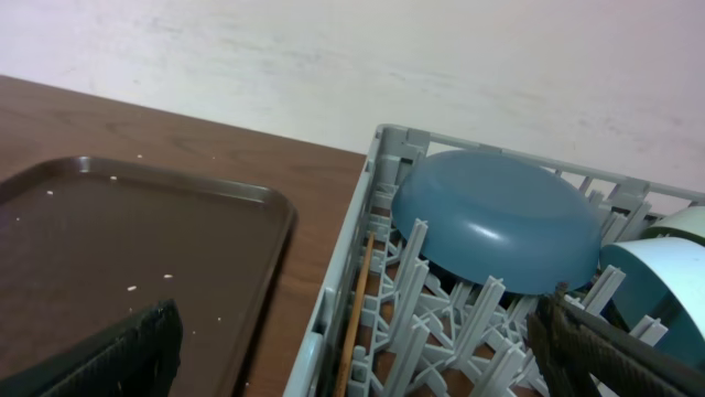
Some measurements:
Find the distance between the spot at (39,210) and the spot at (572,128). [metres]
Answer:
Around 0.704 meters.
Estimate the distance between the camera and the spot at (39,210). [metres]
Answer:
It's roughly 0.360 meters from the lens.
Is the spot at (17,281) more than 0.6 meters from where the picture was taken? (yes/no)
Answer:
no
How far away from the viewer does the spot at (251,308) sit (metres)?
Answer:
Close to 0.301 meters.
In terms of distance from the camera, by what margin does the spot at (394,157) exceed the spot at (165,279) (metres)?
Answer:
0.179 meters.
